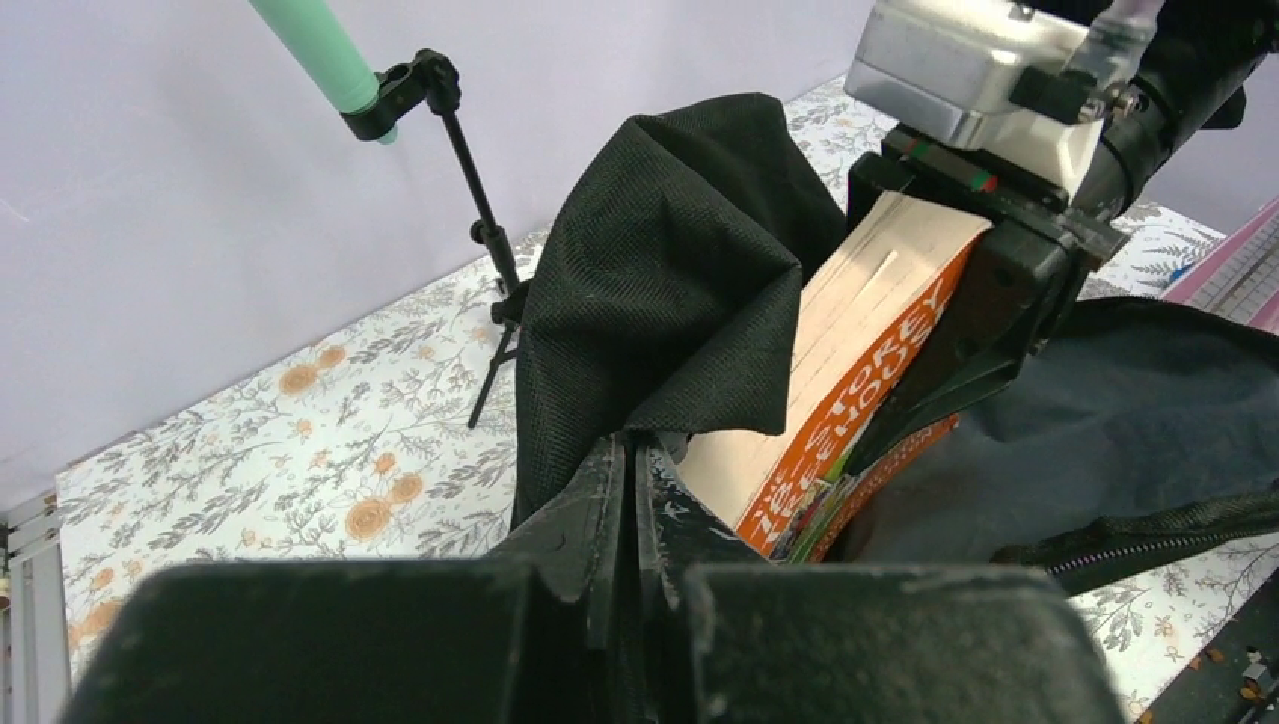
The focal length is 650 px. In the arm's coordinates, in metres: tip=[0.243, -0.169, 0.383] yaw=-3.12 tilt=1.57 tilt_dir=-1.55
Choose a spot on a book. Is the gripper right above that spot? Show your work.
Book: pixel (760, 478)
Where the gripper would land: (633, 450)
Offset right in the image ~ 0.032 m
Offset up in the image ~ 0.014 m, after correcting for the viewing angle (in raw pixels, the point is below the landing spot)
Image right, in the arm's axes = (cos(yaw), sin(yaw)) = (cos(-3.12), sin(-3.12)) = (-1.000, -0.022)
Image up, in the arm's axes = (-sin(yaw), cos(yaw)) = (0.022, -1.000)
Move = offset right * image right + offset up * image up = 0.032 * (-1.000, -0.022) + 0.014 * (0.022, -1.000) = (-0.032, -0.015) m
Goal = tip + move = (0.243, -0.169) + (-0.032, -0.015) = (0.211, -0.184) m
Distance to move = sqrt((-0.032)**2 + (-0.015)**2) = 0.035 m
Lined up (within 0.02 m)? 0.035 >= 0.02, so no
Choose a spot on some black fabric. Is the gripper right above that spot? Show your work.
Black fabric: pixel (699, 222)
Where the gripper would land: (633, 450)
Offset right in the image ~ 0.018 m
Offset up in the image ~ 0.037 m
Image right, in the arm's axes = (cos(yaw), sin(yaw)) = (cos(-3.12), sin(-3.12)) = (-1.000, -0.022)
Image up, in the arm's axes = (-sin(yaw), cos(yaw)) = (0.022, -1.000)
Move = offset right * image right + offset up * image up = 0.018 * (-1.000, -0.022) + 0.037 * (0.022, -1.000) = (-0.017, -0.037) m
Goal = tip + move = (0.243, -0.169) + (-0.017, -0.037) = (0.226, -0.206) m
Distance to move = sqrt((-0.017)**2 + (-0.037)**2) = 0.041 m
Lined up (within 0.02 m)? 0.041 >= 0.02, so no
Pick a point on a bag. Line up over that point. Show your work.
Bag: pixel (641, 294)
Where the gripper would land: (633, 450)
Offset right in the image ~ 0.005 m
Offset up in the image ~ 0.025 m
Image right, in the arm's axes = (cos(yaw), sin(yaw)) = (cos(-3.12), sin(-3.12)) = (-1.000, -0.022)
Image up, in the arm's axes = (-sin(yaw), cos(yaw)) = (0.022, -1.000)
Move = offset right * image right + offset up * image up = 0.005 * (-1.000, -0.022) + 0.025 * (0.022, -1.000) = (-0.004, -0.025) m
Goal = tip + move = (0.243, -0.169) + (-0.004, -0.025) = (0.239, -0.194) m
Distance to move = sqrt((-0.004)**2 + (-0.025)**2) = 0.025 m
Already lined up (within 0.02 m)? 0.025 >= 0.02, so no
